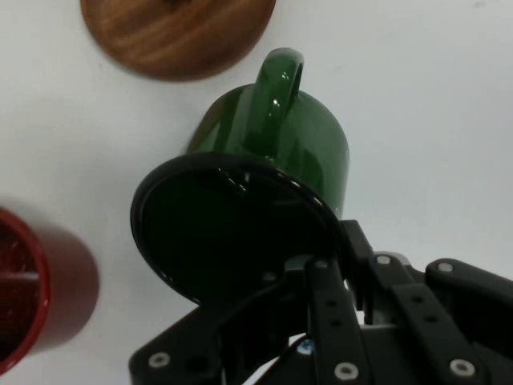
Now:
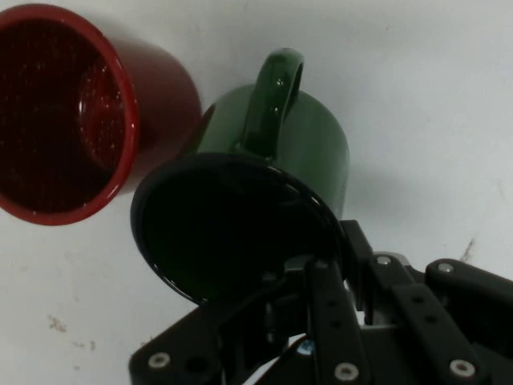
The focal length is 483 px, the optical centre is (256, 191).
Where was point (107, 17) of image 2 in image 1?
[20, 197]
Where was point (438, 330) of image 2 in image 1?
on the gripper
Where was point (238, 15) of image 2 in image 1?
hidden
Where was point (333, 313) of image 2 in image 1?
on the gripper
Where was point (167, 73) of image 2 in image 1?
[70, 251]
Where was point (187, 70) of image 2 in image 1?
[87, 247]
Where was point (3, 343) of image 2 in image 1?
out of view
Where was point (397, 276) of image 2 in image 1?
on the gripper
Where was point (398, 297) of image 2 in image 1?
on the gripper
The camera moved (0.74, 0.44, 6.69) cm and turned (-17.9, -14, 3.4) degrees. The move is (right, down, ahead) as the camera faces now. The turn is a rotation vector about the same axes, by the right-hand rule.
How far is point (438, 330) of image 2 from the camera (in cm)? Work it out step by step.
In image 1: it moves with the camera, so can't triangulate
Estimated depth ≈ 10.4 cm
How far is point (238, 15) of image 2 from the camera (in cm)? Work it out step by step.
In image 1: hidden, so can't triangulate
Estimated depth ≈ 27.1 cm
